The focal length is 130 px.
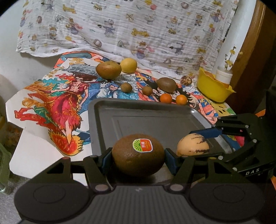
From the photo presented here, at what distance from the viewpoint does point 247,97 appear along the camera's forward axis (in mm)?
543

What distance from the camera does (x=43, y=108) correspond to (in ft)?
0.545

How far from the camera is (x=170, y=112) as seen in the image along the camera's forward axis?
0.328 metres

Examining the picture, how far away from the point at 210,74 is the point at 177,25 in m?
0.268

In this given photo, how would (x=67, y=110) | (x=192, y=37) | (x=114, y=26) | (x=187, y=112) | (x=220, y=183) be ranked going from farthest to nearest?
(x=192, y=37)
(x=114, y=26)
(x=187, y=112)
(x=67, y=110)
(x=220, y=183)

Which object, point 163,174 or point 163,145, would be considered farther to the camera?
point 163,145

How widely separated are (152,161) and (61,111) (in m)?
0.181

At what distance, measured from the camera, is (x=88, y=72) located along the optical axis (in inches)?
13.86

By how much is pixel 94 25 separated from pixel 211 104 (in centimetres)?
59.6

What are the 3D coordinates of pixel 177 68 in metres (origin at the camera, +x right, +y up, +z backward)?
(0.188, 0.249, -0.568)

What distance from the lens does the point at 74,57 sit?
37.7 cm

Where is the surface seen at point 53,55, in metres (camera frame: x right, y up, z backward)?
(-0.350, 0.261, -0.388)

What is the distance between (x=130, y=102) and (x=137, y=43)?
32.4cm

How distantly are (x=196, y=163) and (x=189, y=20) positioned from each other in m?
0.583

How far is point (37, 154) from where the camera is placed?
13.0 cm

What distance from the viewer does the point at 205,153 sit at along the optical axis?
0.560 feet

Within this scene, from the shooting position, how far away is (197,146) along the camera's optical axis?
0.174 m

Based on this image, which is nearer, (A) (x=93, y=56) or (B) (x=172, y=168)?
(B) (x=172, y=168)

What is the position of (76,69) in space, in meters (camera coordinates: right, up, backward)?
(-0.192, 0.153, -0.335)

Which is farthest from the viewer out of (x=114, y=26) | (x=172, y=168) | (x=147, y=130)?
(x=114, y=26)

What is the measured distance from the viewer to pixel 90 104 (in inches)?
9.05

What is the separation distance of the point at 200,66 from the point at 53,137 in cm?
69.4

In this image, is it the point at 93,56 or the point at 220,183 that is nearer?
the point at 220,183
